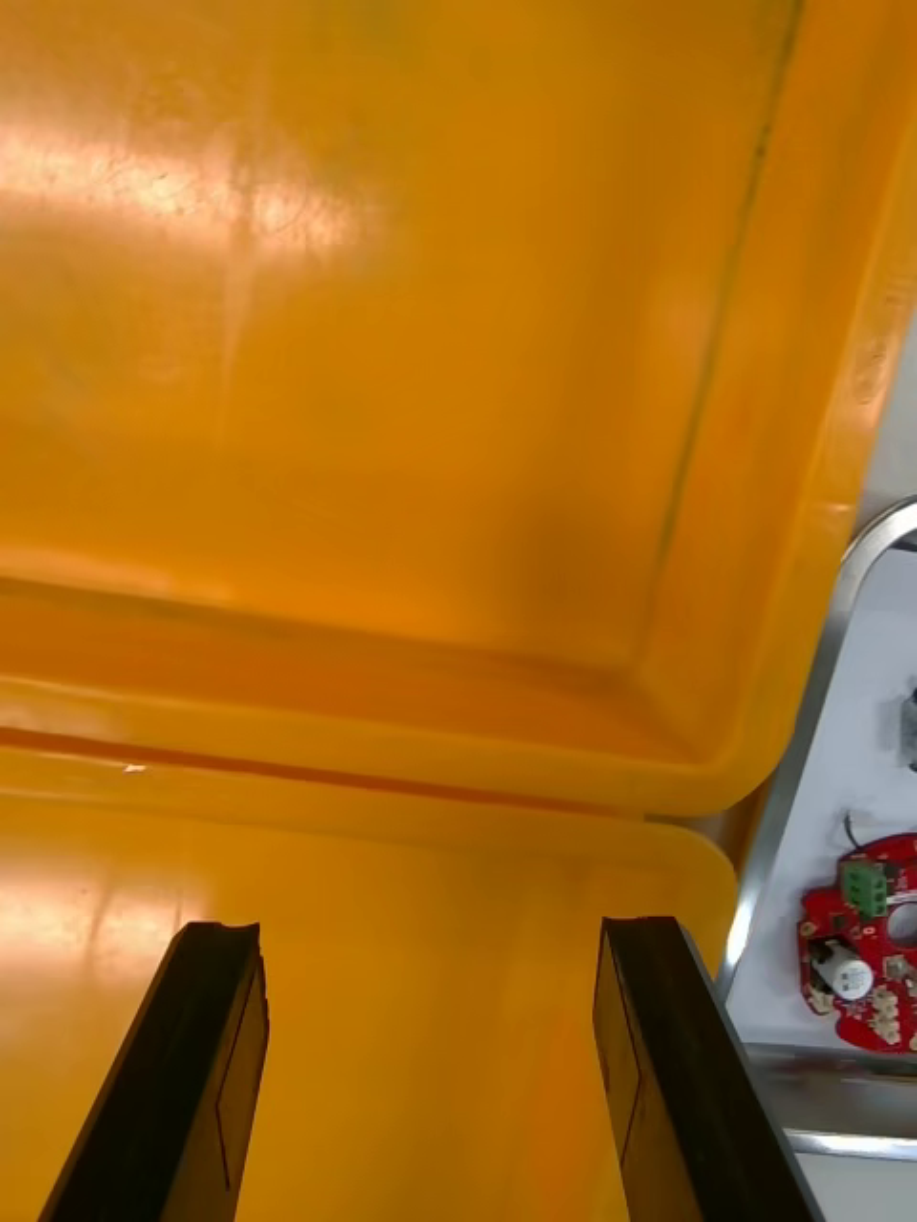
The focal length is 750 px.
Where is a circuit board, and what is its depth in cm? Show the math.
Pixel: (868, 892)
Edge pixels: (856, 850), (856, 1045)
Size in pixels = 1045 − 850 = 195 px
Actual size ≈ 7.9 cm
Depth = focal length × actual size / size in pixels = 750 × 7.9 / 195 = 30.4 cm
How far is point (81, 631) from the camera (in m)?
0.22
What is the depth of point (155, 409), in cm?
23.3
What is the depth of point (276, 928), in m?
0.28
